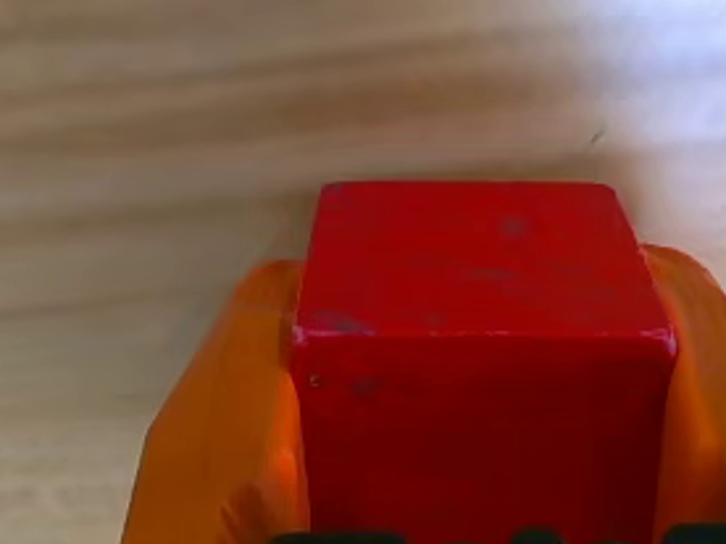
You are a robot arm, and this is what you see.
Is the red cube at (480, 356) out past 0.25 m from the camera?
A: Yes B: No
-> B
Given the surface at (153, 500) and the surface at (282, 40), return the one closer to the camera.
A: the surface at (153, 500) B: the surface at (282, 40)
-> A
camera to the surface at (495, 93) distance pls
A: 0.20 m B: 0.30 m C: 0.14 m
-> C
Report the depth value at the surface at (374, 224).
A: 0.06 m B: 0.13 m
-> B
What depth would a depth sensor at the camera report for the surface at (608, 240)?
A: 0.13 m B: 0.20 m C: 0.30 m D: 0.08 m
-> A
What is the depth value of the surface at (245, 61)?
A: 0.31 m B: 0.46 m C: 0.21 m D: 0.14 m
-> D
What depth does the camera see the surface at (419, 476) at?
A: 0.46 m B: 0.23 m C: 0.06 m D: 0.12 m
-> D
